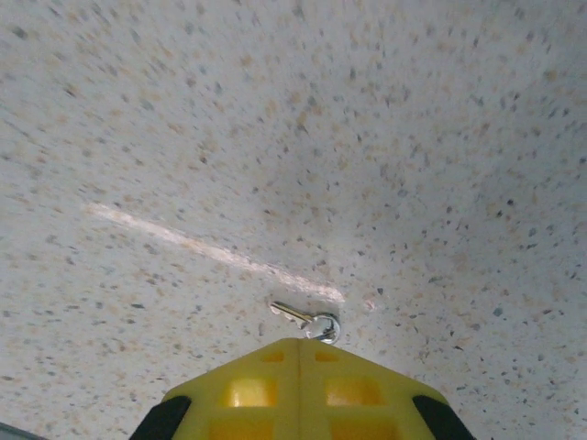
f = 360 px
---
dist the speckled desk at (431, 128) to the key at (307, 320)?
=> 9 cm
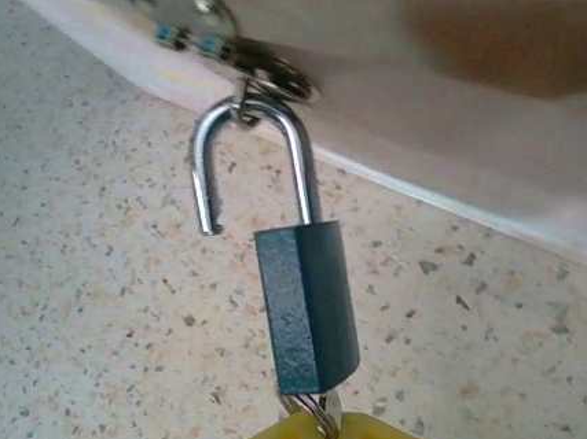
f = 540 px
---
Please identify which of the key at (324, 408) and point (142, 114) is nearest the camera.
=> The key at (324, 408)
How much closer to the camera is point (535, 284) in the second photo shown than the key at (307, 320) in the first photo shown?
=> 4 cm
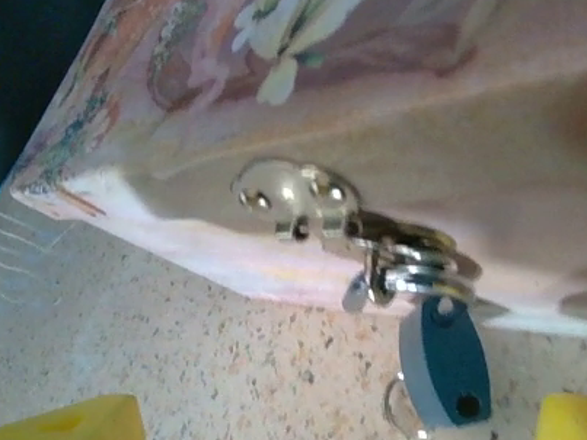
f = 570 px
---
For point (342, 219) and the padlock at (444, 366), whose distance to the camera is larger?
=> The padlock at (444, 366)
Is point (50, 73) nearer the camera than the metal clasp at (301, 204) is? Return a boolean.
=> False
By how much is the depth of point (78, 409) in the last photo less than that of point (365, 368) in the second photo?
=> 4 cm
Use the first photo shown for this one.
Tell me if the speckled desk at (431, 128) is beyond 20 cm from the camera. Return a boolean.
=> False
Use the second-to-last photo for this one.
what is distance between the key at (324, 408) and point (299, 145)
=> 4 cm
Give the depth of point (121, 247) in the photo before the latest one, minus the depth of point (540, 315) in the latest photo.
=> 7 cm
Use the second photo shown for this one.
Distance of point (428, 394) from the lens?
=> 11 cm
